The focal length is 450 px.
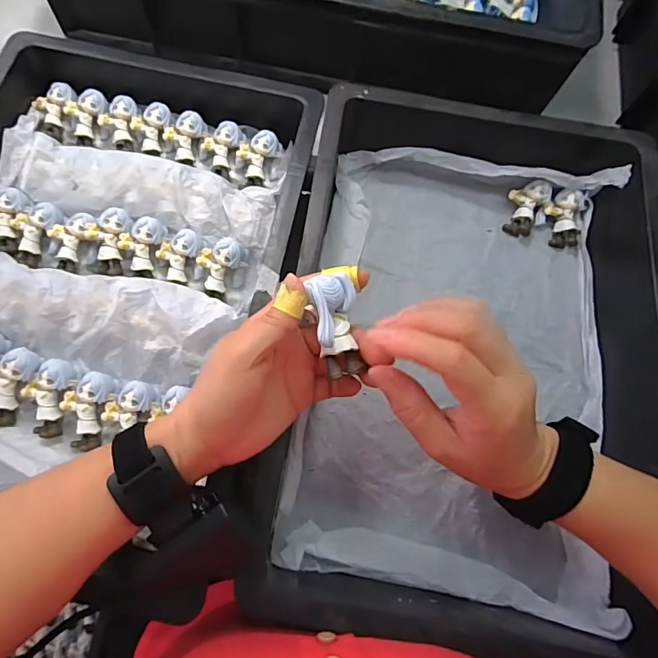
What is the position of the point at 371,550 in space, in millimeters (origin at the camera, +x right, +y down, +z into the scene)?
(31, 172, 365)

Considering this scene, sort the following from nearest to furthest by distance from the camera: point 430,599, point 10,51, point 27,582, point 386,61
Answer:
point 27,582
point 430,599
point 10,51
point 386,61

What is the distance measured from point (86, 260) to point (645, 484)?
463 millimetres

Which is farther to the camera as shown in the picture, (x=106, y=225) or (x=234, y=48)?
(x=234, y=48)

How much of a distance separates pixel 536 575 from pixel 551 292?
25.9cm

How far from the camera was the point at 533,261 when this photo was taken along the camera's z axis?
492 mm

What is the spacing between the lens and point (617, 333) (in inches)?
16.92

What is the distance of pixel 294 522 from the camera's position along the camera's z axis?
38.4cm

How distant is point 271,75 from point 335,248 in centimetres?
23.5

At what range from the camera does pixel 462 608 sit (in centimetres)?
35.3

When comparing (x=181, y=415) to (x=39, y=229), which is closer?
(x=181, y=415)

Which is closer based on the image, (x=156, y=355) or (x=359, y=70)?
(x=156, y=355)

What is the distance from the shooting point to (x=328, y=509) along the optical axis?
0.397m

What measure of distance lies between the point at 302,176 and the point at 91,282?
0.670 feet

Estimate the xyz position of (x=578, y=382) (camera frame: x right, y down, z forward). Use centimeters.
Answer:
(23.0, 4.9, 45.0)

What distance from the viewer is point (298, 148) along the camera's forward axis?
40.1 centimetres

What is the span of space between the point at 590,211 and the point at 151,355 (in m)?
0.462

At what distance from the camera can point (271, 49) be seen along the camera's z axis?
49.1cm

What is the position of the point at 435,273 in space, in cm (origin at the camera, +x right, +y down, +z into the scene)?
(10.8, -6.0, 48.1)

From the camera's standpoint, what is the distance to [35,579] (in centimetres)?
23.7

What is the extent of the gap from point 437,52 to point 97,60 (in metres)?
0.348

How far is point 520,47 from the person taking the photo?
45.2 cm

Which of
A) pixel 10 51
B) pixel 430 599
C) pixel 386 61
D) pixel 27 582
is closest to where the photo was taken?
pixel 27 582
